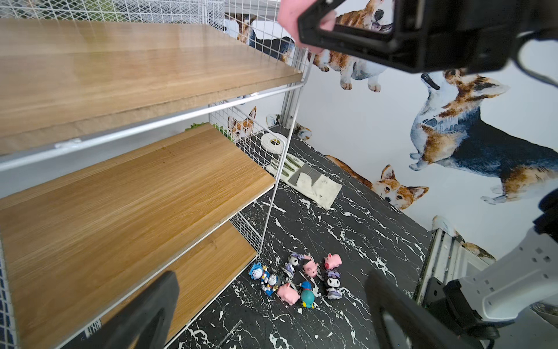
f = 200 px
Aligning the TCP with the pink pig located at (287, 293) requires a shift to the right.
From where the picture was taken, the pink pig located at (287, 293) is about 417 millimeters away.
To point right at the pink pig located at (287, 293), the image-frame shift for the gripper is down.
